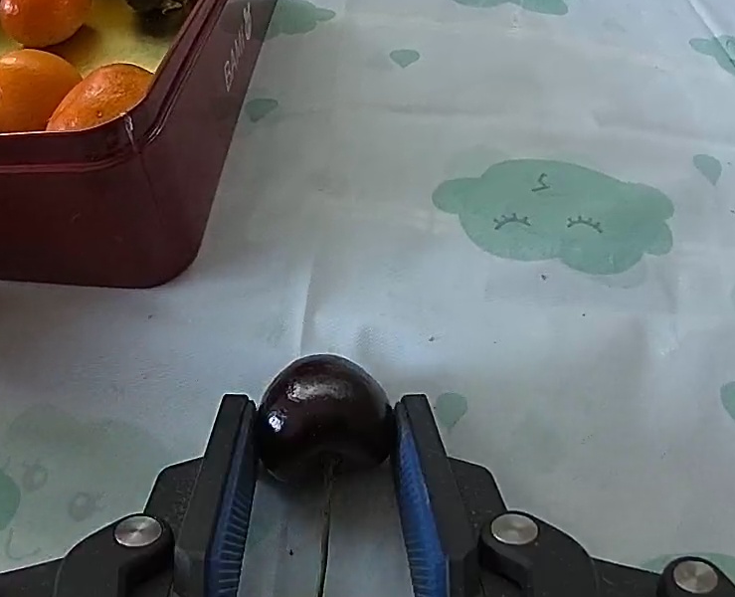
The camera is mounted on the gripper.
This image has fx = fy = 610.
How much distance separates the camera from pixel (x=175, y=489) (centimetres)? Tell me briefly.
8.9 cm or so.
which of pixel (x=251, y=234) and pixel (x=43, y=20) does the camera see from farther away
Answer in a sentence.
I think pixel (x=43, y=20).
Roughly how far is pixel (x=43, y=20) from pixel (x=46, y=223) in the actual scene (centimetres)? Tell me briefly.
Approximately 13.8 cm.
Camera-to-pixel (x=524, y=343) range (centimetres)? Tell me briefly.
14.5 cm.
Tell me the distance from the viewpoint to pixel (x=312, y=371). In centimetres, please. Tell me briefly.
Maybe 11.7 cm.
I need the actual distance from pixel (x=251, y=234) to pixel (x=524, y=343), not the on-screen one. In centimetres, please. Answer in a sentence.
It's about 7.8 cm.
